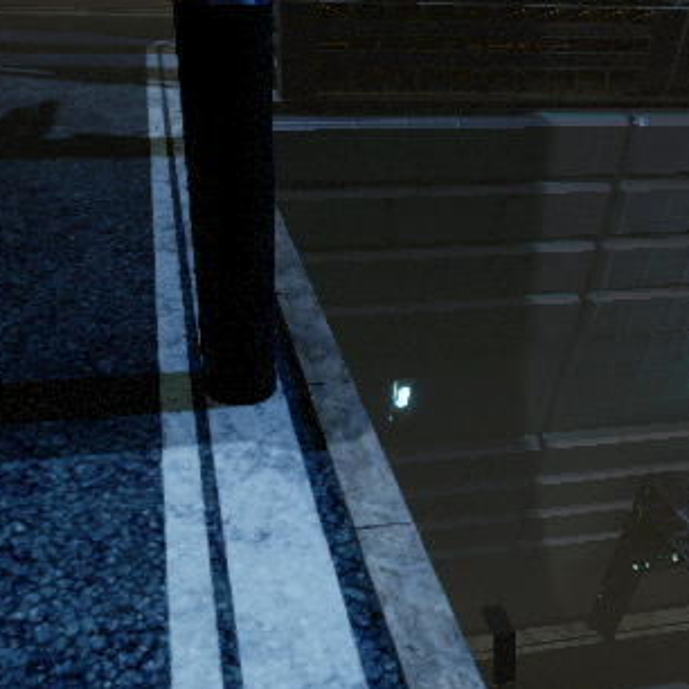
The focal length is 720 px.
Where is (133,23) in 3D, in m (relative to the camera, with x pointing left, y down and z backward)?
(4.54, -6.64, -17.03)

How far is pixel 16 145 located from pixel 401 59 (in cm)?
546

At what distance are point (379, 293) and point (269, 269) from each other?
839 centimetres

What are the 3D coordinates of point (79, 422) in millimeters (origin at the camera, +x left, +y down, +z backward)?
(1416, 433, -3810)

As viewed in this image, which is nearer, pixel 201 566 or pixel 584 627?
pixel 201 566

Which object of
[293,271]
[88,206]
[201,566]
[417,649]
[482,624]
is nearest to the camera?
[417,649]

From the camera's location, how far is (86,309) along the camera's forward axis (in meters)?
4.98

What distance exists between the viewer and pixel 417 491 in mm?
14470

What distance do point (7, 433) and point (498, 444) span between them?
470 inches

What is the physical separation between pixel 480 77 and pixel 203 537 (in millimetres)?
10010

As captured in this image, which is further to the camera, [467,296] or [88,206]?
[467,296]

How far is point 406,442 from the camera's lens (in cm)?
1396

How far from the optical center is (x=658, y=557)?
50.1 feet

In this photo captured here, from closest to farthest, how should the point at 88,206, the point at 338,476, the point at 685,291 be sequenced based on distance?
the point at 338,476
the point at 88,206
the point at 685,291

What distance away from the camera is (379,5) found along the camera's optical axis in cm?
1088

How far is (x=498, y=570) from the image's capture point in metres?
16.1

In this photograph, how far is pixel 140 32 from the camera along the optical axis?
52.3 ft

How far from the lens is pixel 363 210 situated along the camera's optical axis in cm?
1142

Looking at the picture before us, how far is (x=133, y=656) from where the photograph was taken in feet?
8.16

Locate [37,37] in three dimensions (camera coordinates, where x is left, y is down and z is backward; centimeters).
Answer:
(583, -561, -1491)

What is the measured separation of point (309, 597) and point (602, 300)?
11.5 m

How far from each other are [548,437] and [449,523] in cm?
271

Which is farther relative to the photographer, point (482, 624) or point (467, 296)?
point (482, 624)
